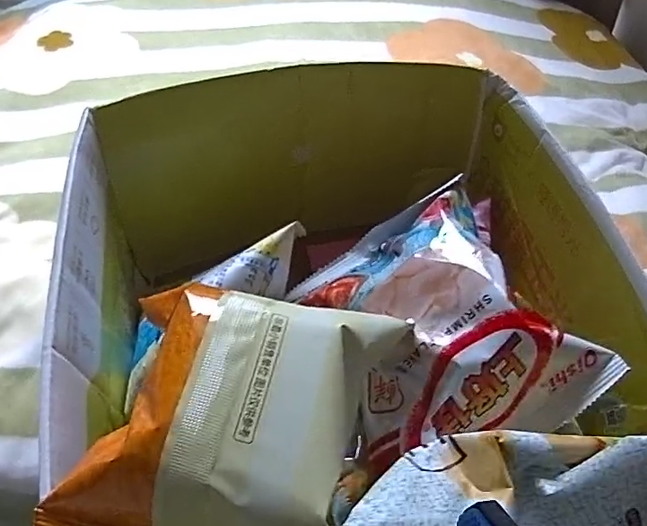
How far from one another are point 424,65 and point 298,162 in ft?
0.330

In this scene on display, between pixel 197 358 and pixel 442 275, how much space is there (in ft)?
0.351

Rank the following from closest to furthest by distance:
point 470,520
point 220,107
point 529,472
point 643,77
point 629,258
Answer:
point 470,520
point 529,472
point 629,258
point 220,107
point 643,77

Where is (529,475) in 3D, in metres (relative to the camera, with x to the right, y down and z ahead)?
(0.063, 0.059, 0.145)

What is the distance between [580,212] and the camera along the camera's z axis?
0.268m

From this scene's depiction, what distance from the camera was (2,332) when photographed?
48.3cm

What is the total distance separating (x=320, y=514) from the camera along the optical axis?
134 mm

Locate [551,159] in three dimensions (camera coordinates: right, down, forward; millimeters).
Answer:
(129, -61, 288)

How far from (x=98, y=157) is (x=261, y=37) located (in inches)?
27.79

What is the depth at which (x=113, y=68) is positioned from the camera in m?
0.812

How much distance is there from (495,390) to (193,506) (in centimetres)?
11.7

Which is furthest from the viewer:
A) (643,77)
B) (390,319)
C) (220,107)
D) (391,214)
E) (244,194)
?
(643,77)

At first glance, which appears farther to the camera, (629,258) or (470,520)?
(629,258)

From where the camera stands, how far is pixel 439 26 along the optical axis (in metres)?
0.970

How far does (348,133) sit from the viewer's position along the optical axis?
0.340 meters

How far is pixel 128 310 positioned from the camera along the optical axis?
0.277 metres

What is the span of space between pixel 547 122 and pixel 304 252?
65.4 centimetres

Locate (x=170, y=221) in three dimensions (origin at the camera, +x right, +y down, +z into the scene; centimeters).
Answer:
(-9.1, -2.6, 32.4)

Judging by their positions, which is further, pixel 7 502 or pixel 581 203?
pixel 7 502

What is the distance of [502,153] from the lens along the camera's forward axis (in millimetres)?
330

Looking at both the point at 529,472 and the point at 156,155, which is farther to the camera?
the point at 156,155

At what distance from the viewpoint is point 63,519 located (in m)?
0.138

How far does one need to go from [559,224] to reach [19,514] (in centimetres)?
51.7
